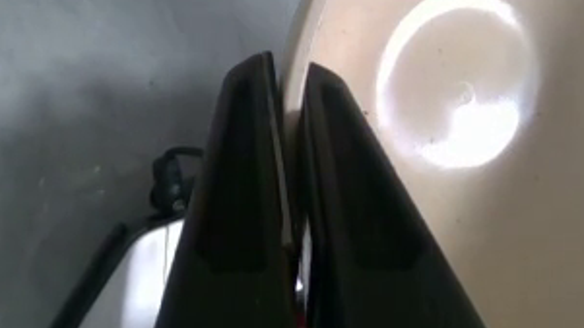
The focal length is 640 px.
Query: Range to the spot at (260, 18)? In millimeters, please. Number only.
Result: 777
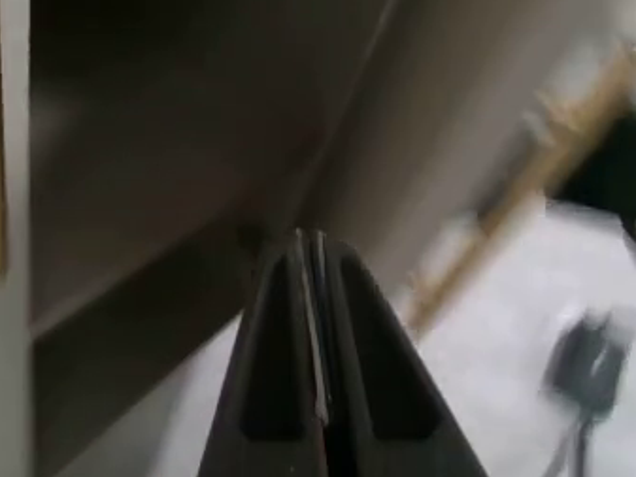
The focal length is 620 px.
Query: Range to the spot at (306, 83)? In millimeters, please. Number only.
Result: 598
